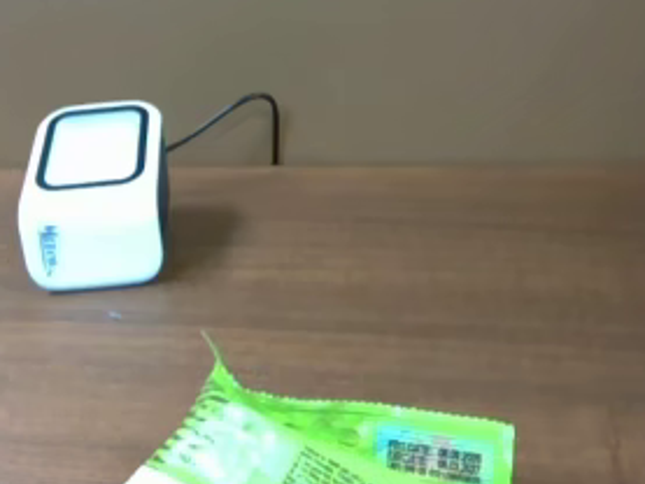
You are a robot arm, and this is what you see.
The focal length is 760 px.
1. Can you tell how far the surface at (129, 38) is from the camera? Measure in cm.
Approx. 60.5cm.
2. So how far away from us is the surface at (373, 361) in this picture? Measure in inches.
Approx. 16.3in.
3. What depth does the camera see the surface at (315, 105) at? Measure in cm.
Approx. 61.4cm.
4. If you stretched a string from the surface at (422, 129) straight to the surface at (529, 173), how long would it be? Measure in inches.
Approx. 3.6in.
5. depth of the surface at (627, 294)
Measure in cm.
Approx. 45.2cm.
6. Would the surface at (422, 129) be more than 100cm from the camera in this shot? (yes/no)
No.
